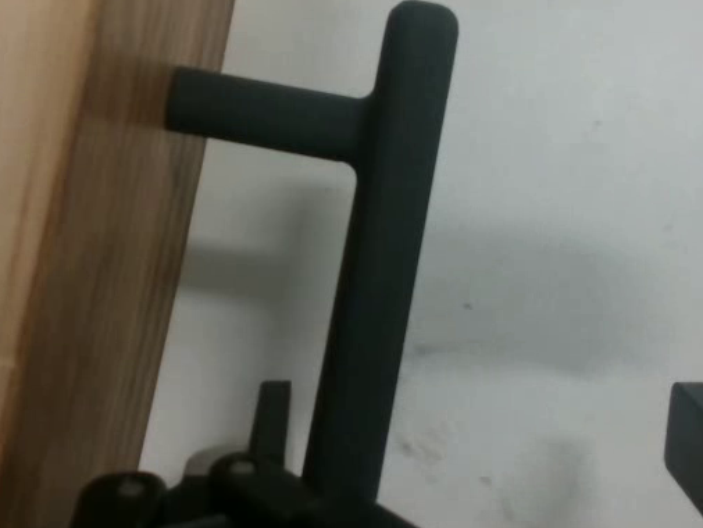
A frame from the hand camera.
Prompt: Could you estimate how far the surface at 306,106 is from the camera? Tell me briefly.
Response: Close to 158 mm.

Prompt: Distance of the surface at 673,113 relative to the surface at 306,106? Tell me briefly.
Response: About 142 mm, straight-line.

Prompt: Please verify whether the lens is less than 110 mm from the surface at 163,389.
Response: no

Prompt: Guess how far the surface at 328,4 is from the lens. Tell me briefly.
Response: Its depth is about 257 mm.

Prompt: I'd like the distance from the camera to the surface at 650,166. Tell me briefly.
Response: Close to 252 mm.

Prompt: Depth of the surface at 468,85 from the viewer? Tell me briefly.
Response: Approximately 255 mm.

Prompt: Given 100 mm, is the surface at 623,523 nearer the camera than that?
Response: no

